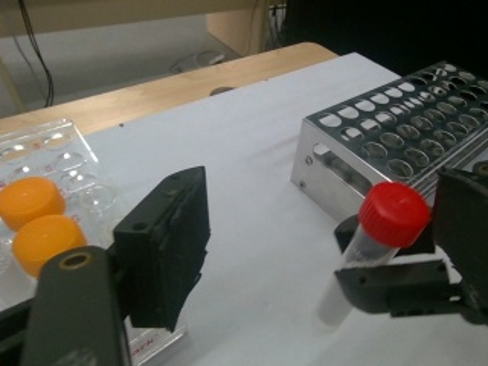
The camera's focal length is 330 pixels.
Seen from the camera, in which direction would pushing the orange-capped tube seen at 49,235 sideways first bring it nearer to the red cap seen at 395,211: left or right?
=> right
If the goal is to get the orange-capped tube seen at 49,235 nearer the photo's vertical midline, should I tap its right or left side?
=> left
